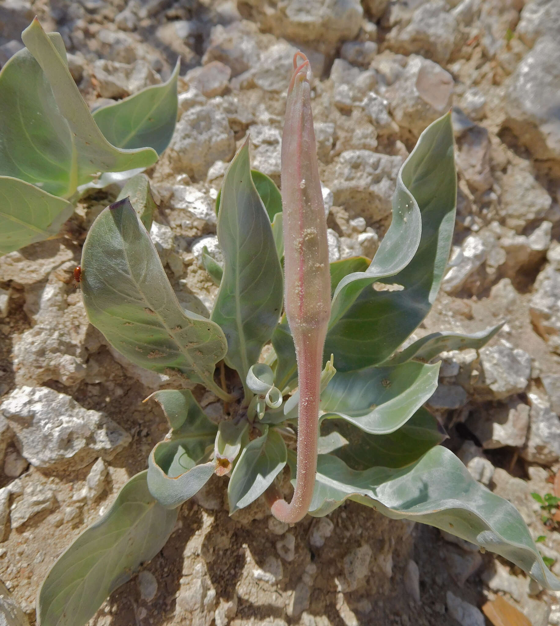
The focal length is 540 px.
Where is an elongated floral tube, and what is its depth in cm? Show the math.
Position in the image: (304, 281)
Edges: (301, 56), (301, 517)
Size in the image = 517 − 56 = 461 px
Real size ≈ 10.0 cm
Distance from the camera = focal length × real size ÷ size in the image = 540 × 10.0 ÷ 461 = 11.7 cm
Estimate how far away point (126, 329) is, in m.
0.158
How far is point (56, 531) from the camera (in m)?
0.169
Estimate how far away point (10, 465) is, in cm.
17.1
